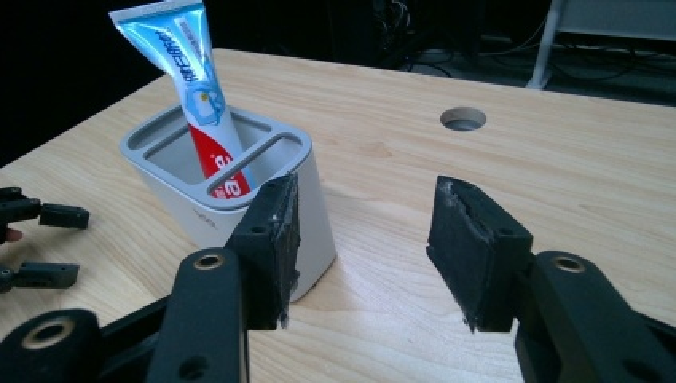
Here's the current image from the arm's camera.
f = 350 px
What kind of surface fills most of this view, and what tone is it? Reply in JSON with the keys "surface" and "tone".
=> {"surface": "wood-grain tabletop", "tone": "light"}
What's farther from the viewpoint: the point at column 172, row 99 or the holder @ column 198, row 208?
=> The point at column 172, row 99 lies farther out.
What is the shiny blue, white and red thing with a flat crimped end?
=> A tube of toothpaste
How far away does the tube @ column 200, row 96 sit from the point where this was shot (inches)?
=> Somewhere near 8.8 inches.
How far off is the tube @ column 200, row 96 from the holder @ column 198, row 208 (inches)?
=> roughly 3.0 inches
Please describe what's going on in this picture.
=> A black two-jaw gripper is open over a light wood-grain table. To its left, a pale holder with a slotted grey top has a blue, white and red tube standing in it. Part of another black gripper shows at the left edge, and the background is dark with some cables.
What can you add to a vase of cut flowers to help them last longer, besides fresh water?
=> Flower food
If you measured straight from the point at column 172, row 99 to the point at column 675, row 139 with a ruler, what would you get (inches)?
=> Best guess: 24.9 inches.
